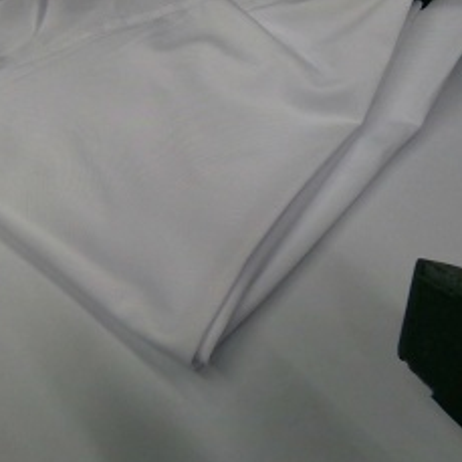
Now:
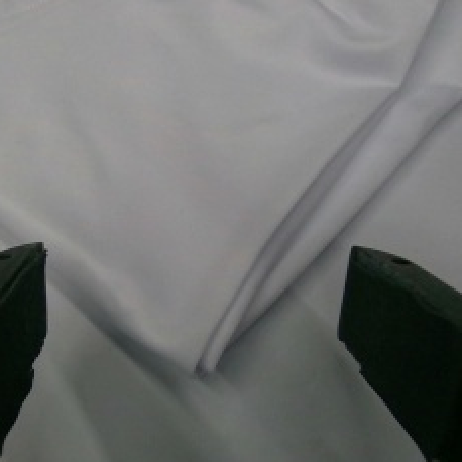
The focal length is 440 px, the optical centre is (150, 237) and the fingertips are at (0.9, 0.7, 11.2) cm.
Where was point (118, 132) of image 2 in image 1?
[121, 162]
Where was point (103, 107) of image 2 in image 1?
[109, 142]
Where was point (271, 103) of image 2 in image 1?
[252, 138]
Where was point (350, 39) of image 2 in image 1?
[318, 84]
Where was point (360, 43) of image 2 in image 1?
[327, 86]
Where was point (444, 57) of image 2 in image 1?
[399, 98]
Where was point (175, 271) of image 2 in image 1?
[171, 280]
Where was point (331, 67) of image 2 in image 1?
[303, 107]
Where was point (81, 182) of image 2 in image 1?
[90, 206]
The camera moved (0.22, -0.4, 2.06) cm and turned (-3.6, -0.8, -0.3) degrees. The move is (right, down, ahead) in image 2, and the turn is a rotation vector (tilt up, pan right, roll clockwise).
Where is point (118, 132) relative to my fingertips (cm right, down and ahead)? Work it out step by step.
In image 1: (121, 162)
Lens distortion: small
Without the rotation = (121, 162) rotated by (3.6, 0.8, 0.3) degrees = (127, 133)
Shift in x = 127 - 118 = 9 px, too small to triangulate
Estimated depth ≈ 14.1 cm
Right of the camera = (x - centre x) * depth / focal length = (118 - 150) * 14.1 / 440 = -1.0 cm
Down from the camera = (y - centre y) * depth / focal length = (132 - 237) * 14.1 / 440 = -3.4 cm
From the fingertips = (right, down, depth) - fingertips = (-1.0, -3.4, 14.1) - (0.9, 0.7, 11.2) = (-1.9, -4.1, 2.9) cm
Would closing now pinch that exact spot? no
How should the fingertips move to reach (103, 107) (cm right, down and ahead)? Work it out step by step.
In image 1: (109, 142)
Lens distortion: small
Without the rotation = (109, 142) rotated by (3.6, 0.8, 0.3) degrees = (115, 113)
Shift in x = 115 - 103 = 12 px
Pixels from centre = 115 - 150 = -35 px
Depth = (focal length * move right - pixels from centre * move ahead) / shift = (440 * 0.22 - (-35) * 2.06) / 12 = (96.8 - (-72.1)) / 12 = 168.9 / 12 = 14.1 cm
Right of the camera = (x - centre x) * depth / focal length = (103 - 150) * 14.1 / 440 = -1.5 cm
Down from the camera = (y - centre y) * depth / focal length = (107 - 237) * 14.1 / 440 = -4.2 cm
From the fingertips = (right, down, depth) - fingertips = (-1.5, -4.2, 14.1) - (0.9, 0.7, 11.2) = (-2.4, -4.9, 2.9) cm
Would closing now pinch that exact spot? no
